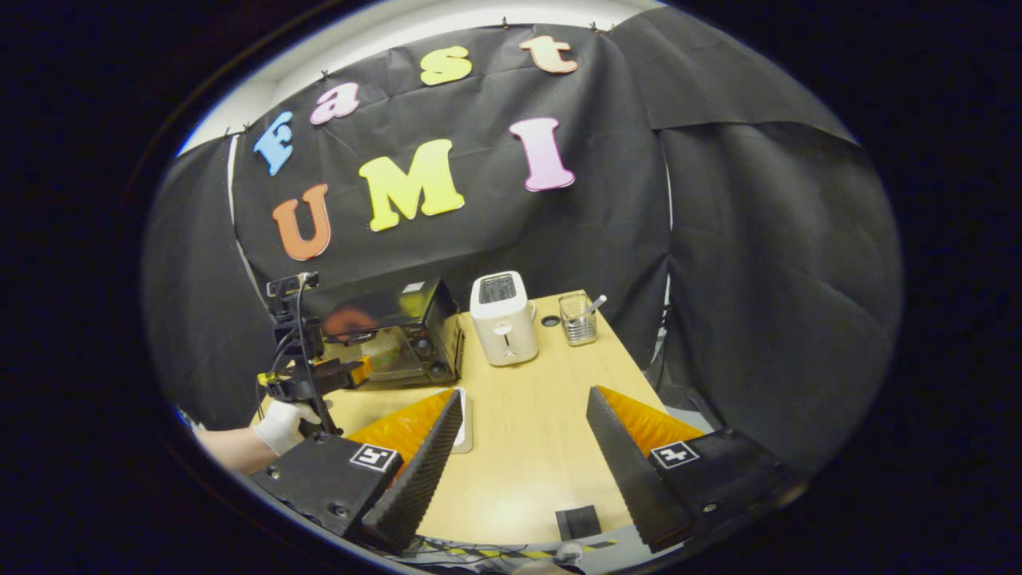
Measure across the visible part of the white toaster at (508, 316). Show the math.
True size: about 12.0 cm
Endpoints: (474, 325), (534, 311)
Size in the image = sqrt((534 - 474)^2 + (325 - 311)^2) = 62 px
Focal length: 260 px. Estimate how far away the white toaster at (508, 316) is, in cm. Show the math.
Depth = focal length * true size / size in the image = 260 * 12.0 / 62 = 50.3 cm
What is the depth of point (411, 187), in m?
0.76
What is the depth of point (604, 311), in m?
0.96
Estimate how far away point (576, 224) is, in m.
0.82
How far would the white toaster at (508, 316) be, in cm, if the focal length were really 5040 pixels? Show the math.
Depth = focal length * true size / size in the image = 5040 * 12.0 / 62 = 975.5 cm
